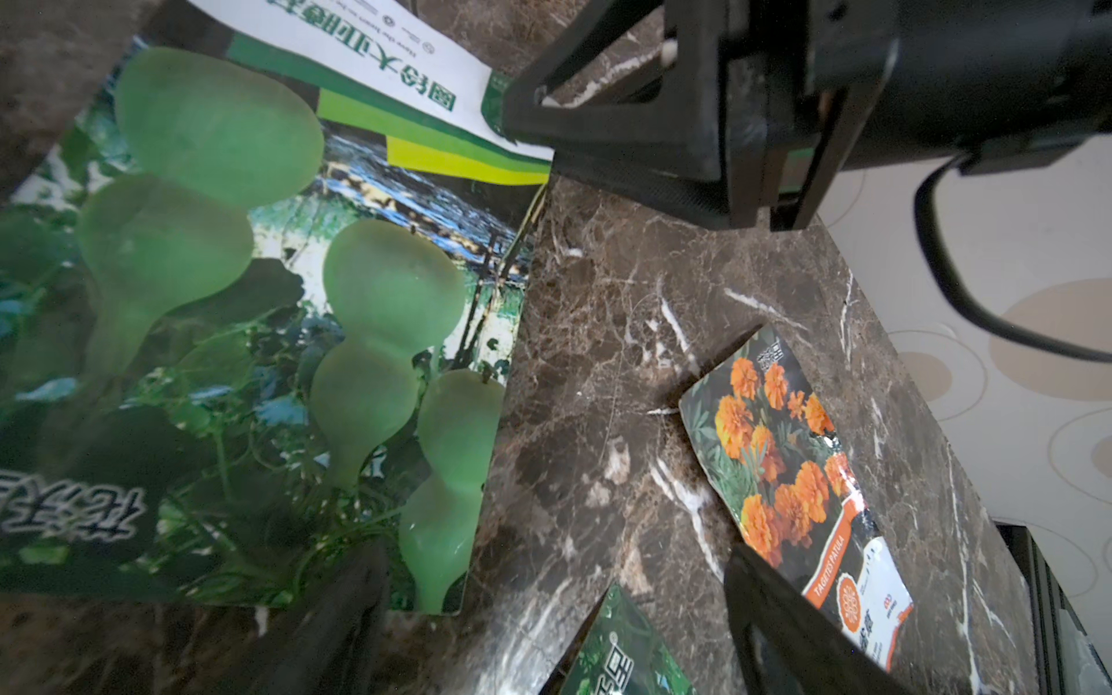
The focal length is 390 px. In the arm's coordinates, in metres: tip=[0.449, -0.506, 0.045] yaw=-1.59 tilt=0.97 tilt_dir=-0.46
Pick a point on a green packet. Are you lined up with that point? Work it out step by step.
Green packet: at (615, 659)
Spot straight below the gripper: (502, 557)
Error right in the image ≈ 0.040 m
Error up in the image ≈ -0.029 m
Image right, in the arm's axes = (cos(yaw), sin(yaw)) = (cos(-1.59), sin(-1.59)) = (-0.019, -1.000)
Image up, in the arm's axes = (-sin(yaw), cos(yaw)) = (1.000, -0.019)
Move = error right * image right + error up * image up = 0.040 * (-0.019, -1.000) + (-0.029) * (1.000, -0.019) = (-0.030, -0.039) m
Target = tip + move = (0.449, -0.506) + (-0.030, -0.039) = (0.419, -0.545) m
Length of the move = sqrt((-0.030)^2 + (-0.039)^2) = 0.049 m
Lined up (within 0.02 m)? 0.049 >= 0.02, so no
